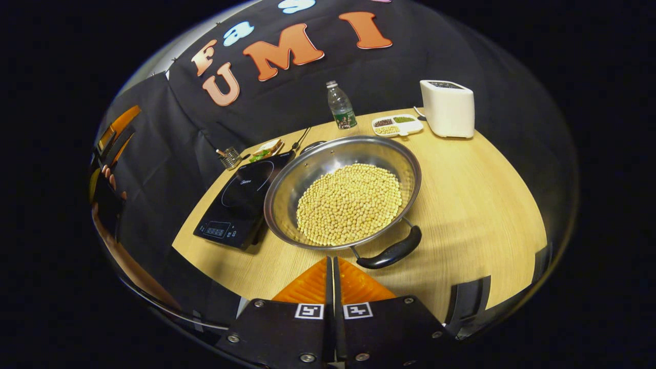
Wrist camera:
### From this vantage point, how far off is the white toaster at (448, 108), in m? Roughly is fine. Just the number.
0.26

### Check whether the black induction cooktop at (241, 197) lies at a greater depth than point (430, 183). Write 1 for yes and 0 for no.
1

### Of the plate at (408, 127) and the steel pot at (307, 174), which has the smaller depth?
steel pot

### Range to point (216, 191), in m? Roughly is fine. Just the number.
0.57

### i need the depth for point (326, 130)
Measure in m. Roughly is fine. Just the number.
0.62

### Does the camera see point (204, 117) at a greater distance than point (415, 93)? Write 1 for yes and 0 for no.
1

### What's the distance to point (366, 129) from the camera position, in m? Roughly is fine. Just the number.
0.51

